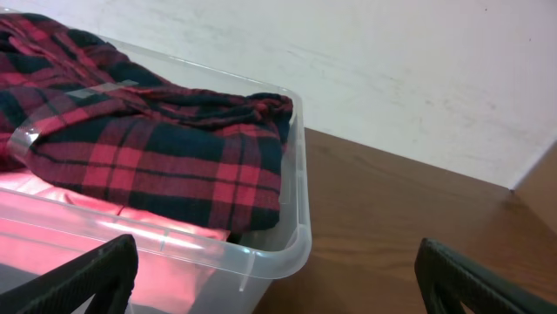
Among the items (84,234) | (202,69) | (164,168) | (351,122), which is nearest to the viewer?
(84,234)

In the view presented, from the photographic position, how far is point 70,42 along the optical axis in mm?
269

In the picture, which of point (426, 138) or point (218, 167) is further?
point (426, 138)

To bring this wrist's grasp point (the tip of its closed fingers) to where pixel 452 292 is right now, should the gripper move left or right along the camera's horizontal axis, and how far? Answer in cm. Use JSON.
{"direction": "right", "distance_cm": 4.9}

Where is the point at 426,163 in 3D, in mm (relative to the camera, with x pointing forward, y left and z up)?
(646, -345, -18)

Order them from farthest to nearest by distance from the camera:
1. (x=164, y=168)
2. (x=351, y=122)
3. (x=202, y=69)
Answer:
1. (x=351, y=122)
2. (x=202, y=69)
3. (x=164, y=168)

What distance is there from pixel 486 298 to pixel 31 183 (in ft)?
0.78

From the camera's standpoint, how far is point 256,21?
0.53 m

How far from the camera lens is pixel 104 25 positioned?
1.833 ft

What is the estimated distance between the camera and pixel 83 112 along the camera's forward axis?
0.19 m

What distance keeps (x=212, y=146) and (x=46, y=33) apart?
216 mm

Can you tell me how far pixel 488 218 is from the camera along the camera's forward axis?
51.3 cm

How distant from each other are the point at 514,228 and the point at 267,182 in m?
0.55

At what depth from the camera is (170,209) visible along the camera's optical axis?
0.18 m

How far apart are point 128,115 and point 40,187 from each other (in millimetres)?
75

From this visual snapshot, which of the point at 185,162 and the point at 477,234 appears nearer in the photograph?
the point at 185,162

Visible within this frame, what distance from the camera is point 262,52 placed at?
0.56 m

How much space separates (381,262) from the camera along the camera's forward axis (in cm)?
34.4

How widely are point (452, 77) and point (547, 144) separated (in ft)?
0.90

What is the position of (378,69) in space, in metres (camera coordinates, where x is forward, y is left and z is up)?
(0.555, -0.202, 0.170)

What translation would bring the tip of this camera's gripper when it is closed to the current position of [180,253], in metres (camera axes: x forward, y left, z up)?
(0.047, 0.048, -0.014)

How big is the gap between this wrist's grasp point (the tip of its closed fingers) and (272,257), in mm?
51

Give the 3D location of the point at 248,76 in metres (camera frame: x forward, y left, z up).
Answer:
(0.582, 0.056, 0.163)

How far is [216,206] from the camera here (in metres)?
0.18

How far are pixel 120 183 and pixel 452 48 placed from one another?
596 millimetres

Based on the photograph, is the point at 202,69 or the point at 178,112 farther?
the point at 202,69

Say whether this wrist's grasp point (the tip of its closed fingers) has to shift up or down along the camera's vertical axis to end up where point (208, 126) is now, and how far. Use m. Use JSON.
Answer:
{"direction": "up", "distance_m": 0.060}
